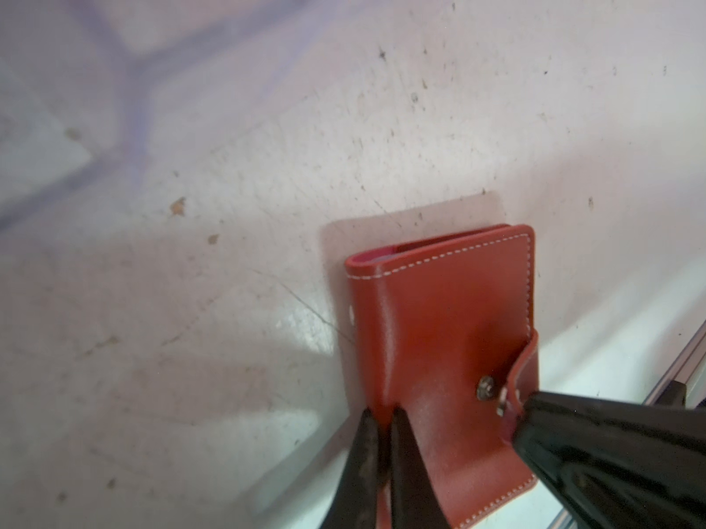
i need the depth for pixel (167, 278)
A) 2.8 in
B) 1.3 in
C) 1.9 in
A
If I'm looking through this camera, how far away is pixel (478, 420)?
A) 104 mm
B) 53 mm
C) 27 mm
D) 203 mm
A
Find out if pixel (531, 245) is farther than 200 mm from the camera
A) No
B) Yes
A
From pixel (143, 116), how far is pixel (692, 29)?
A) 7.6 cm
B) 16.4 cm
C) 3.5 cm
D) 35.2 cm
D
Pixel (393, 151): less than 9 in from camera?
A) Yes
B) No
A
